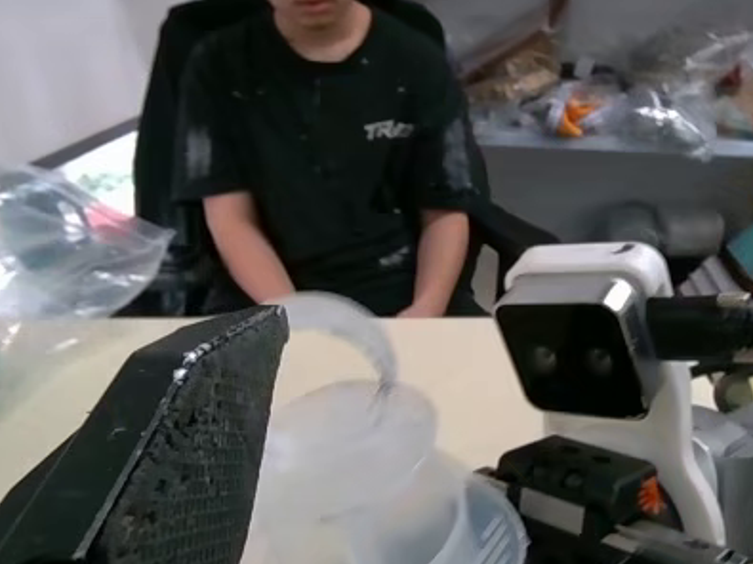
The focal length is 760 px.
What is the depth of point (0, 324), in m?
0.516
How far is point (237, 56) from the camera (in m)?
1.055
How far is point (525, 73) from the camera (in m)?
1.505
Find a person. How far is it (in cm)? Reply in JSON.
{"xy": [321, 143], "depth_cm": 106.3}
